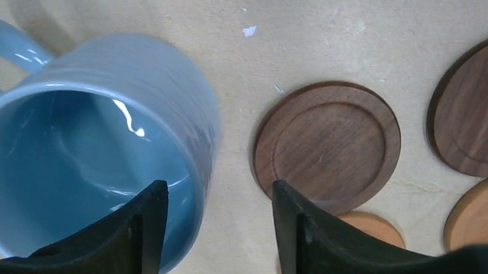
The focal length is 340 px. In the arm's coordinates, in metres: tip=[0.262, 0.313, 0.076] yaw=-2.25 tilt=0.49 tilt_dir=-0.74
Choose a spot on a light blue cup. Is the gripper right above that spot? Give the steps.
Light blue cup: at (107, 118)
Spot straight below the gripper: (217, 138)
Gap right in the picture: about -0.063 m
Gap up in the picture: about 0.013 m
Picture right, in the arm's axes = (cos(yaw), sin(yaw)) = (cos(-2.25), sin(-2.25)) = (-0.628, -0.778)
Picture up, in the arm's axes = (-sin(yaw), cos(yaw)) = (0.778, -0.628)
Move = gap right * picture right + gap up * picture up = -0.063 * (-0.628, -0.778) + 0.013 * (0.778, -0.628) = (0.050, 0.041) m
Target = tip + move = (0.262, 0.313) + (0.050, 0.041) = (0.312, 0.354) m
Length of the move = sqrt(0.050^2 + 0.041^2) = 0.065 m
Lined up (within 0.02 m)? 0.065 >= 0.02, so no
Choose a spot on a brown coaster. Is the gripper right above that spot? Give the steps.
Brown coaster: at (330, 140)
Spot straight below the gripper: (217, 138)
Gap right in the picture: about 0.067 m
Gap up in the picture: about -0.002 m
Picture right, in the arm's axes = (cos(yaw), sin(yaw)) = (cos(-2.25), sin(-2.25)) = (-0.628, -0.778)
Picture up, in the arm's axes = (-sin(yaw), cos(yaw)) = (0.778, -0.628)
Move = gap right * picture right + gap up * picture up = 0.067 * (-0.628, -0.778) + (-0.002) * (0.778, -0.628) = (-0.044, -0.051) m
Target = tip + move = (0.262, 0.313) + (-0.044, -0.051) = (0.218, 0.262) m
Length of the move = sqrt((-0.044)^2 + (-0.051)^2) = 0.067 m
Lined up (within 0.02 m)? 0.067 >= 0.02, so no
